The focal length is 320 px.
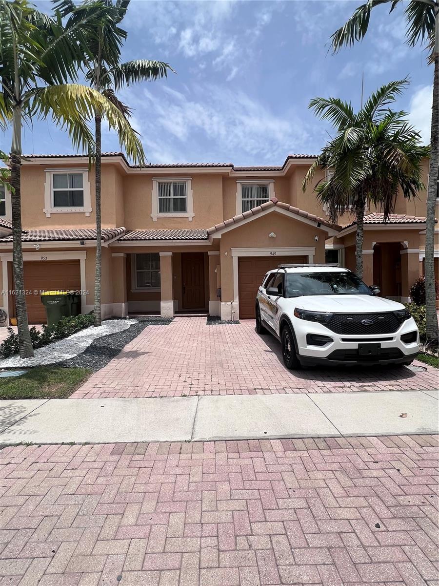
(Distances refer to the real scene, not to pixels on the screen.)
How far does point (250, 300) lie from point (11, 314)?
9551mm

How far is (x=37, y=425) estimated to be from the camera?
13.0ft

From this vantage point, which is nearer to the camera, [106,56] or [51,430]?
[51,430]

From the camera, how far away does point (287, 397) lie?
15.4 feet

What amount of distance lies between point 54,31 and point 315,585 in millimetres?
8789

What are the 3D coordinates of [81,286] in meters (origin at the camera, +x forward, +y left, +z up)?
(12.77, 5.48, 0.24)

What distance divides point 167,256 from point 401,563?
12.7m

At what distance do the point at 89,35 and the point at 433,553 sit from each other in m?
11.1

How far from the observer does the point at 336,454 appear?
3221 mm

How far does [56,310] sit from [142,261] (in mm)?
5391

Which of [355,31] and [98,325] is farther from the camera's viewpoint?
[98,325]

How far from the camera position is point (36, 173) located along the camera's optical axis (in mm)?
14164

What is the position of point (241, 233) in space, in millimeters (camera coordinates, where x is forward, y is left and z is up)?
(12188, -824, 2269)

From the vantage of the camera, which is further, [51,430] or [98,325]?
[98,325]

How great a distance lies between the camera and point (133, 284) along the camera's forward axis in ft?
52.2

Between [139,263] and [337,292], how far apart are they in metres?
11.4

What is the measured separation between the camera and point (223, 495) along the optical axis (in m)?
2.67

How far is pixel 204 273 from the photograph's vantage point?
52.4ft

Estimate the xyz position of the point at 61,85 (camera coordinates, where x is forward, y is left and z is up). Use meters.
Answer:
(5.92, 2.91, 3.82)

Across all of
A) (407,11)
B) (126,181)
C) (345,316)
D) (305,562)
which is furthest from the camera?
(126,181)

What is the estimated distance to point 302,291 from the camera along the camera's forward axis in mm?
6797

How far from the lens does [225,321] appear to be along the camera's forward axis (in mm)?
12086

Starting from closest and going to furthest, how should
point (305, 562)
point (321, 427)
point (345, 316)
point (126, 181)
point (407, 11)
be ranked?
point (305, 562) < point (321, 427) < point (345, 316) < point (407, 11) < point (126, 181)
